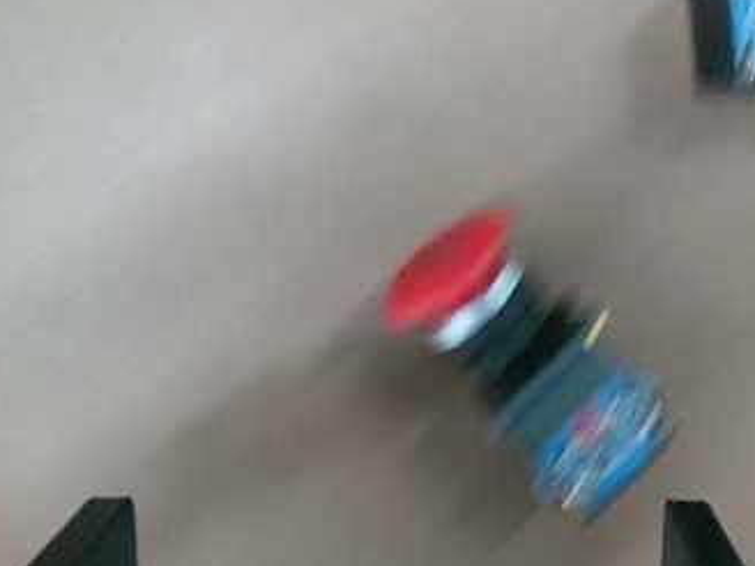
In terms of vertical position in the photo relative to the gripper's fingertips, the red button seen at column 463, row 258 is further up.
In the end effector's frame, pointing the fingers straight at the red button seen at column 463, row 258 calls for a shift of 1.2 cm to the right and 3.6 cm up.
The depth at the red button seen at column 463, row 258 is 23.3 cm.
